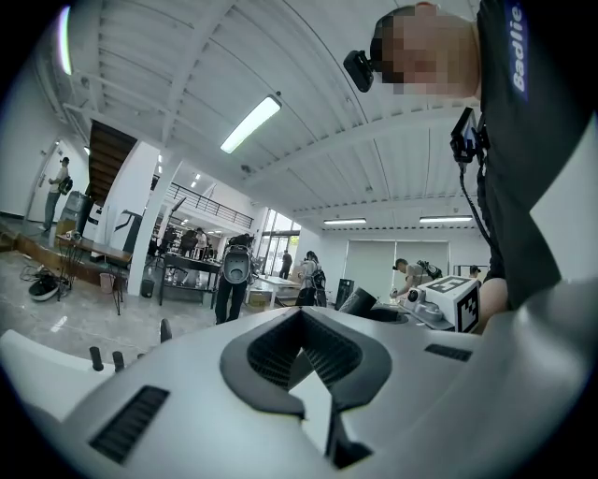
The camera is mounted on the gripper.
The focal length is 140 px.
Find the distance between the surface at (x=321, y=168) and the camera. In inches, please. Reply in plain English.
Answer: In camera coordinates, the surface at (x=321, y=168) has a depth of 93.5in.
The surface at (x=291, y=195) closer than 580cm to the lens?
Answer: yes
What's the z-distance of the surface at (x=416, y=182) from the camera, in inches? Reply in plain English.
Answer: From where the picture was taken, the surface at (x=416, y=182) is about 78.7in away.
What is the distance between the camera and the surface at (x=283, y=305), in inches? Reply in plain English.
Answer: From the lens, the surface at (x=283, y=305) is about 144.0in away.
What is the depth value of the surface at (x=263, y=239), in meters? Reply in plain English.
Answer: Along the camera's viewing axis, the surface at (x=263, y=239) is 5.749m out.
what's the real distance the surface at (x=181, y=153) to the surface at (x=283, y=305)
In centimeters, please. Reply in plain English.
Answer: The distance separating the surface at (x=181, y=153) and the surface at (x=283, y=305) is roughly 428.2cm.
